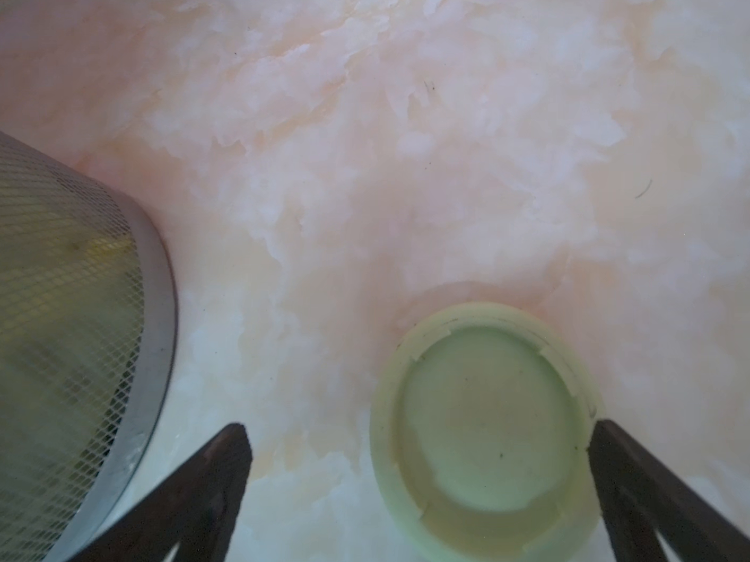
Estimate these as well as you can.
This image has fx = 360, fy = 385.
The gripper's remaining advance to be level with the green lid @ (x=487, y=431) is 0.025 metres.
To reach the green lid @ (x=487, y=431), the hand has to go right.
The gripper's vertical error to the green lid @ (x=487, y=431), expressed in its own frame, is 0.028 metres down.
